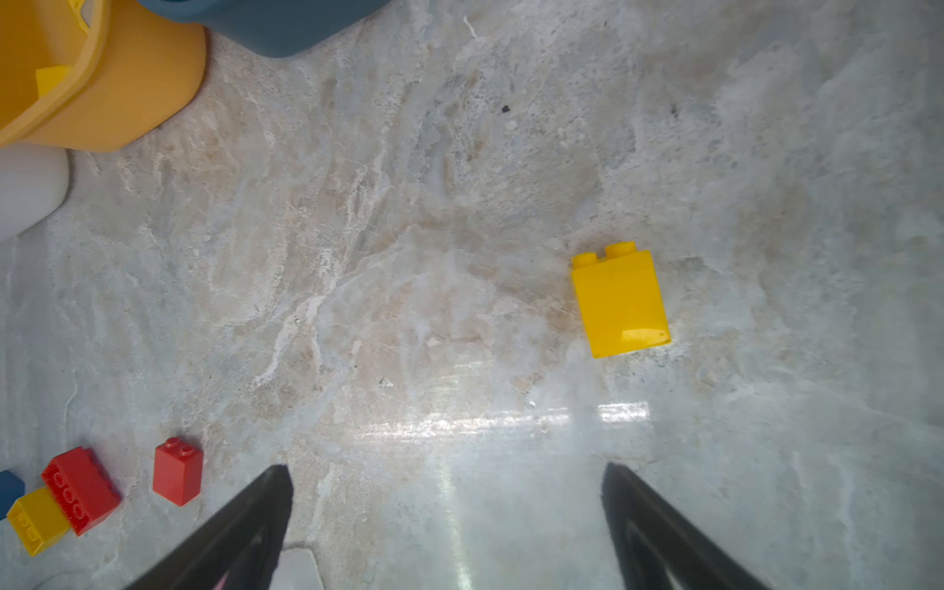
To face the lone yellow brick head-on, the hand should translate 7.5 centimeters right and 2.1 centimeters up.
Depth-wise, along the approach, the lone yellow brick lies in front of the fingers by 6.3 centimeters.
